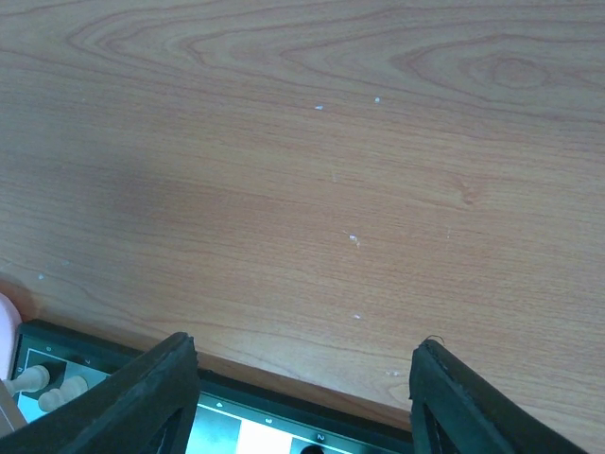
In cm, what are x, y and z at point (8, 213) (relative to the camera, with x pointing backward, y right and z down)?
(-28.1, -22.6, -1.0)

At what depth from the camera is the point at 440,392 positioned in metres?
0.077

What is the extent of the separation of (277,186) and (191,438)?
165 millimetres

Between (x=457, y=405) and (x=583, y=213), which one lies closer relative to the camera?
(x=457, y=405)

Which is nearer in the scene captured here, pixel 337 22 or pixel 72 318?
pixel 337 22

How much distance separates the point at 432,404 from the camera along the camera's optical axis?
8.3 centimetres

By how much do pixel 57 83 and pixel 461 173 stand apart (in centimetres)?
29.3

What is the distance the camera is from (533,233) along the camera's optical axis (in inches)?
8.01

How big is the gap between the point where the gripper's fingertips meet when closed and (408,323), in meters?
0.138

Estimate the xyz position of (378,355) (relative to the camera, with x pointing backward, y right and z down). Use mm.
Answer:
(-220, 45, 77)

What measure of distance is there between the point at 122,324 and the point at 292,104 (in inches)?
7.50

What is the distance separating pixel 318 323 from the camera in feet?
0.749

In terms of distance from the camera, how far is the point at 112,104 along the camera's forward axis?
264 millimetres

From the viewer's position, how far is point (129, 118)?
0.855 feet

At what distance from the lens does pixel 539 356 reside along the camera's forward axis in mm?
201

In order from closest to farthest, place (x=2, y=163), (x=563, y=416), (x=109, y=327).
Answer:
(x=563, y=416) → (x=109, y=327) → (x=2, y=163)

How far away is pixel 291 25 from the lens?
236 millimetres

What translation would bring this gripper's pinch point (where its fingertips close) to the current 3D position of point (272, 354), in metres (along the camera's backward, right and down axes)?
(-0.139, -0.020, 0.047)

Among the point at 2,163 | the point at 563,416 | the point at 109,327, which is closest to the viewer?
the point at 563,416

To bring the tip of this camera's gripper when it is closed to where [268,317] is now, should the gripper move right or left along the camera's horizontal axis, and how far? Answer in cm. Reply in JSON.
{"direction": "left", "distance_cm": 2.3}

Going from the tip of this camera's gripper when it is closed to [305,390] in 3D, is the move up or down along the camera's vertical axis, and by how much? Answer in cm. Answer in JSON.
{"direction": "down", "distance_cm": 6.8}

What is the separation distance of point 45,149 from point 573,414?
38.2 cm

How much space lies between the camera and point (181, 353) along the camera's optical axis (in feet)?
0.309

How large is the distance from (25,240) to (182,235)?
132mm

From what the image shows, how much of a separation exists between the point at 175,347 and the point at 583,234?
214 millimetres

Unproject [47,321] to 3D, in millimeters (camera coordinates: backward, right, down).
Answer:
(-271, -189, 70)

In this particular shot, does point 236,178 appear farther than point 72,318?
No
